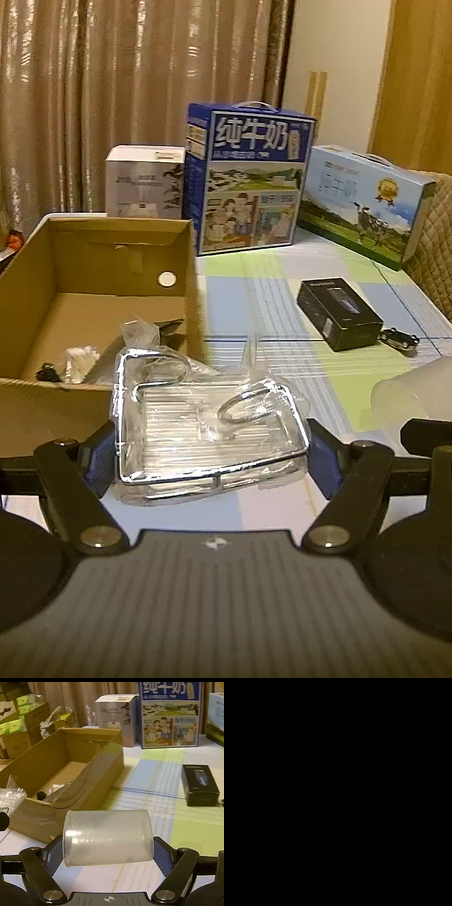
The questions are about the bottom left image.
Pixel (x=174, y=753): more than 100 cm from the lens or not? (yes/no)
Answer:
No.
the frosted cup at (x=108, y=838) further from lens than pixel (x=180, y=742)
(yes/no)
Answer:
No.
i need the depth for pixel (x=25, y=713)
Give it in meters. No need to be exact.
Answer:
Its depth is about 1.41 m.
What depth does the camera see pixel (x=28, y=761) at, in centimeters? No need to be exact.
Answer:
Around 48 cm.
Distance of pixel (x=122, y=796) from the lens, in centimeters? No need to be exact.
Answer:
50 cm.
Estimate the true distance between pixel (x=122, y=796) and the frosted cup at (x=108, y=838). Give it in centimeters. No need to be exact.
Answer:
Looks like 37 cm.
